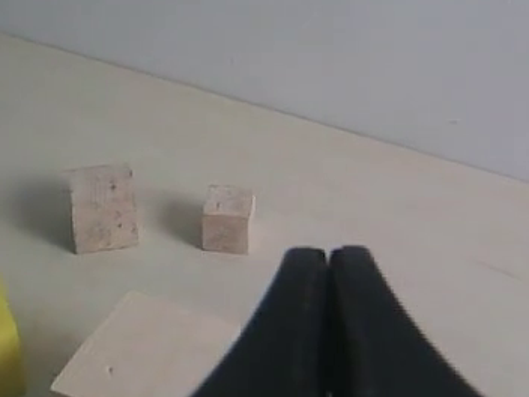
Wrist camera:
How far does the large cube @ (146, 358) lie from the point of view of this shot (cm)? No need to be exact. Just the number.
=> 43
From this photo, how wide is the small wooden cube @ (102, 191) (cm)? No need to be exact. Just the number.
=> 5
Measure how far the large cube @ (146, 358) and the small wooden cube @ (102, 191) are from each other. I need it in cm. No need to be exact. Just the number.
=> 20
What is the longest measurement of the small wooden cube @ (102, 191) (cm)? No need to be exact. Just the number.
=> 7
